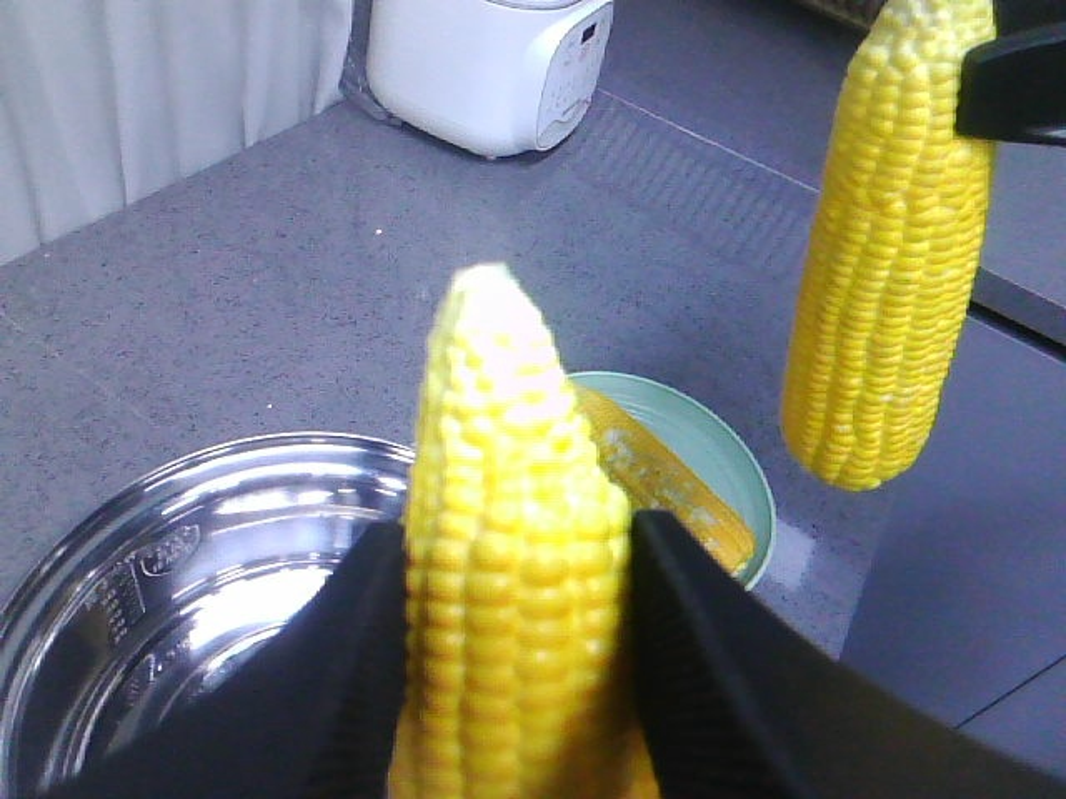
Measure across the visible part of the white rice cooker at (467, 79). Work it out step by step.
Real span ≈ 24.0 cm
Edges: (367, 79), (597, 79)
Span in pixels = 597 − 367 = 230 px
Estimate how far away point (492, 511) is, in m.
0.103
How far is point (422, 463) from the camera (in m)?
0.111
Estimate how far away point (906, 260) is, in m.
0.213
